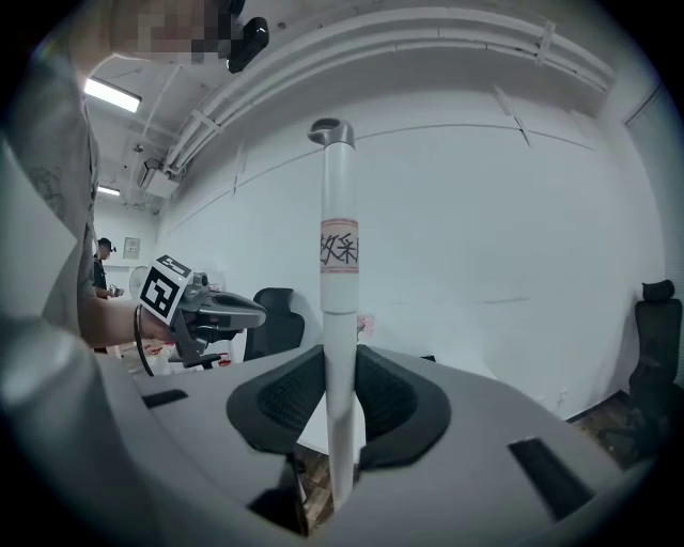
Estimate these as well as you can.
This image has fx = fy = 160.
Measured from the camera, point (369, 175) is 84.9 cm away.
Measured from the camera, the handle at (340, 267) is 9.0 cm away.
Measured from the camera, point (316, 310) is 95.0 cm away.
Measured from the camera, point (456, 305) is 67.4 cm away.
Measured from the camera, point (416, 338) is 73.9 cm away.
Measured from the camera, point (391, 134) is 80.2 cm away.
